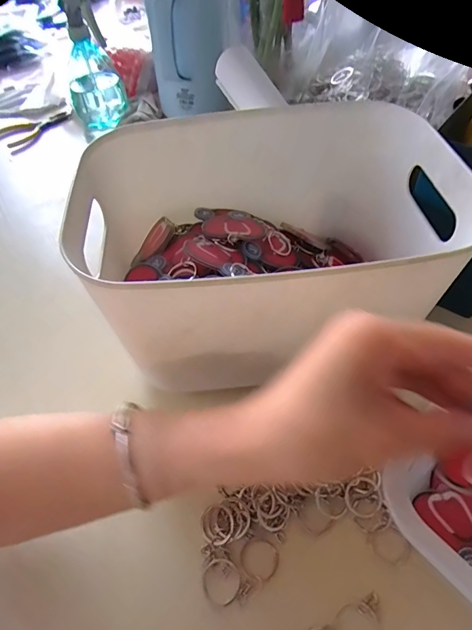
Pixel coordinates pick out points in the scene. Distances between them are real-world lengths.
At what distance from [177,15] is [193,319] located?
0.46 m

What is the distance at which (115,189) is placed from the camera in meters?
0.31

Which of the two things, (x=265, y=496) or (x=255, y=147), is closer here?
(x=265, y=496)

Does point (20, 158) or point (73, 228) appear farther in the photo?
point (20, 158)

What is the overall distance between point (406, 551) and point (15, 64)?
108.6 cm

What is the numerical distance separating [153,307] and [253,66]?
0.33m

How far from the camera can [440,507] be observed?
0.850ft

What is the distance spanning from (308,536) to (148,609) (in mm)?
110

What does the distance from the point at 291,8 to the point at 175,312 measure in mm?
314

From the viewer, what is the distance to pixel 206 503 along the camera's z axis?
0.910 ft

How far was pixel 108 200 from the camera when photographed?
308 mm

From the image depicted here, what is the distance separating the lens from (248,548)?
0.26 m

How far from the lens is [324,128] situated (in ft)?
1.11

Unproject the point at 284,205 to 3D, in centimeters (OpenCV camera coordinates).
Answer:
(4.7, -10.5, 38.6)

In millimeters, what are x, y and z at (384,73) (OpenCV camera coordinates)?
(155, -252, 421)

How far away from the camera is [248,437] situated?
17.5 cm

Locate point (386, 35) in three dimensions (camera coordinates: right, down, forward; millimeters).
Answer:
(175, -327, 469)

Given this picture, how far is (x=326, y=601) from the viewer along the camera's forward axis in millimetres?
246

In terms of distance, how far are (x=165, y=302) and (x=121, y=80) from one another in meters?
0.57

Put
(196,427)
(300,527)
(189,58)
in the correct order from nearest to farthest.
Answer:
1. (196,427)
2. (300,527)
3. (189,58)

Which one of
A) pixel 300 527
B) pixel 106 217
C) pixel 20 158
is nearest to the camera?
pixel 300 527

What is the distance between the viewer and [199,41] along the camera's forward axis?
53.7 cm

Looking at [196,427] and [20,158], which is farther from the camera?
[20,158]
